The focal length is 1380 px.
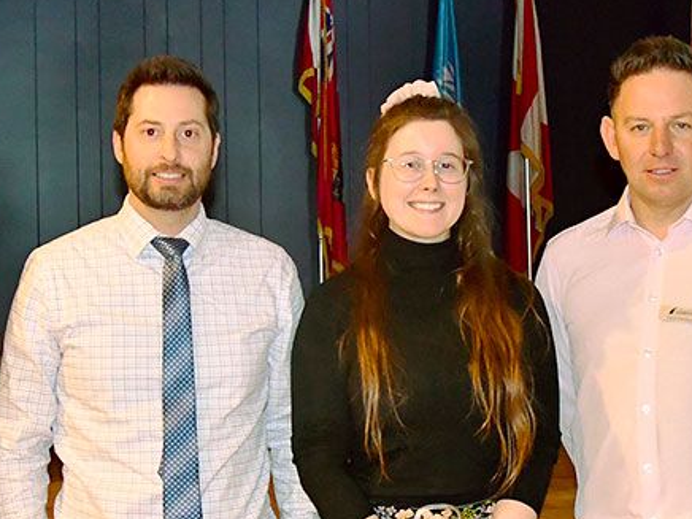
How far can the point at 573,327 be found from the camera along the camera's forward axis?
2233mm

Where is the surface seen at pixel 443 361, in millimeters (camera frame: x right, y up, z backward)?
(138, -144, -1955)

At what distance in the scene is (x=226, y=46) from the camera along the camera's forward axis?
7150mm

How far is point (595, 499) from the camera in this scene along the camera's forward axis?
84.8 inches

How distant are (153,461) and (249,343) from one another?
0.75 ft

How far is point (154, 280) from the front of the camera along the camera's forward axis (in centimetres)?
211

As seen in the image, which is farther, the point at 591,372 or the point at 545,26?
the point at 545,26

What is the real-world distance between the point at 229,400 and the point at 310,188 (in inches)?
200

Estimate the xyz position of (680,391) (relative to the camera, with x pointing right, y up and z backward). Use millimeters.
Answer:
(517, -203, -2096)

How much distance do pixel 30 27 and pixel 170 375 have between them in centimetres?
531

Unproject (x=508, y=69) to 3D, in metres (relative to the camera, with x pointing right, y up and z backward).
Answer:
(0.85, 1.00, -7.26)

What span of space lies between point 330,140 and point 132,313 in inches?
191

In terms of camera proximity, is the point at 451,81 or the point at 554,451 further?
the point at 451,81

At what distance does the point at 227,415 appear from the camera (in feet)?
6.93

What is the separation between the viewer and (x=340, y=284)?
2.02 m

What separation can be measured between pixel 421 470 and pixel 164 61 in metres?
0.72

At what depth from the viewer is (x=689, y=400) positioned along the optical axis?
6.86ft

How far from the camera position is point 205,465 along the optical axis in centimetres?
209

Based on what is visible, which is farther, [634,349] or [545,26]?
[545,26]

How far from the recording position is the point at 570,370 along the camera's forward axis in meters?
2.29

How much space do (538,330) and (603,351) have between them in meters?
0.21
